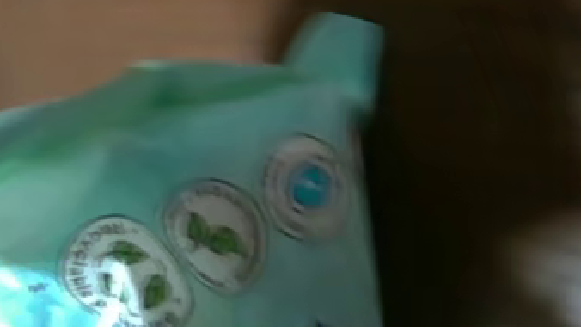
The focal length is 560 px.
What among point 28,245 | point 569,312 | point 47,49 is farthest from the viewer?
point 47,49

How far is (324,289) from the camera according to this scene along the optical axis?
72 mm

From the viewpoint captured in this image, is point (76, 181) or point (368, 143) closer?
point (76, 181)

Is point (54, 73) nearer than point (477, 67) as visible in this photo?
No

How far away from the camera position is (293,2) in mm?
96

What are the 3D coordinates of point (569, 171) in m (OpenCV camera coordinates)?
(0.035, 0.001, 0.075)

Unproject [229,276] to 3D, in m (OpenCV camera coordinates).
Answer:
(-0.007, 0.013, 0.065)

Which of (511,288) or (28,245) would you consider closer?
(28,245)

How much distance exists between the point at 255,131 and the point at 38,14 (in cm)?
12.8

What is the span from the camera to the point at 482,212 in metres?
0.086

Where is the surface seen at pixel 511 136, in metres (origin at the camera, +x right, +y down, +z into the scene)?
(0.029, -0.003, 0.078)

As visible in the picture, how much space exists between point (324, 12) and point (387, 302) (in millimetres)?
54

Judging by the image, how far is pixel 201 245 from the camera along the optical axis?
0.208 ft

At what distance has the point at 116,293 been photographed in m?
0.059

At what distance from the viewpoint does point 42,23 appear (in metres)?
0.167

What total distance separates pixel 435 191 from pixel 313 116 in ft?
0.088

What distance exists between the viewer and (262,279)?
0.067m

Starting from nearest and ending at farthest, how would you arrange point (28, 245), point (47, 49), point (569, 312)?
1. point (28, 245)
2. point (569, 312)
3. point (47, 49)

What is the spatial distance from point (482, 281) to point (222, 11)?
0.067 metres

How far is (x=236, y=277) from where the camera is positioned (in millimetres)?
65

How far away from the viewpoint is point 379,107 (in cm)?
9.2
